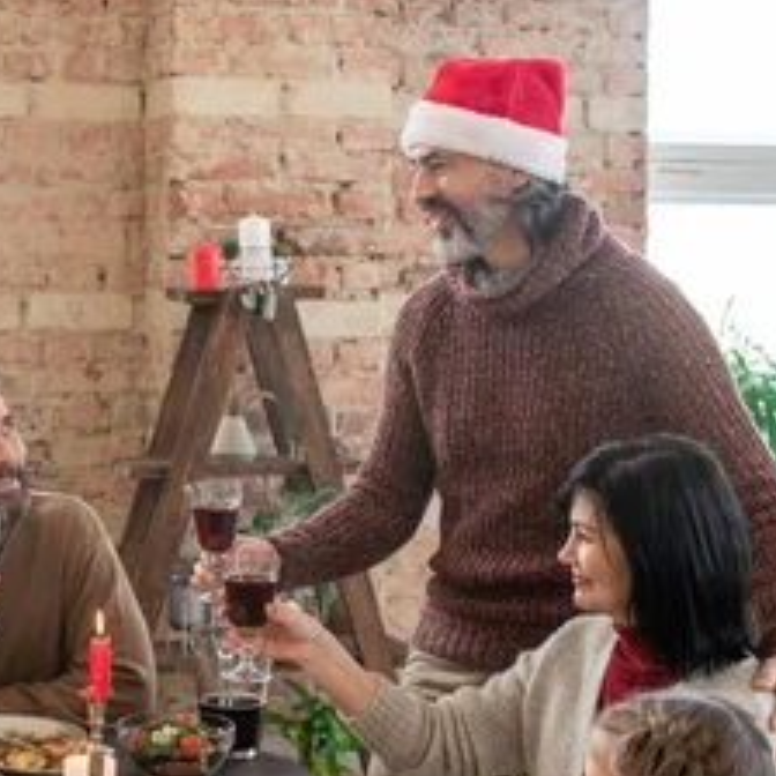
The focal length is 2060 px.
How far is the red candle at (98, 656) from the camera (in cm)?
261.4
